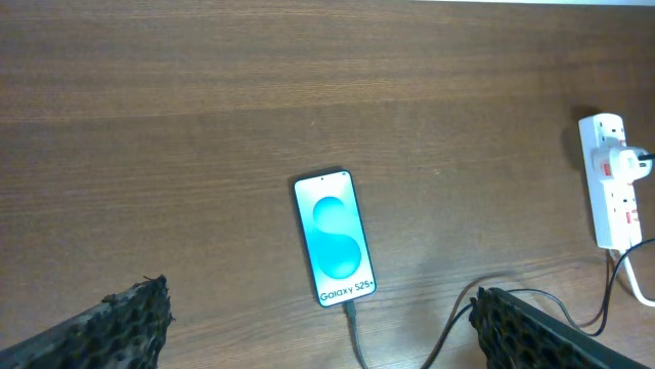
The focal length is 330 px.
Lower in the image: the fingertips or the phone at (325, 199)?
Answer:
the fingertips
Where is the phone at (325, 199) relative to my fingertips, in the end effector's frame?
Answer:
left by 0.003 m, then down by 0.124 m, then forward by 0.292 m
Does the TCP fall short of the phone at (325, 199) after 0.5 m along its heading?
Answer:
no
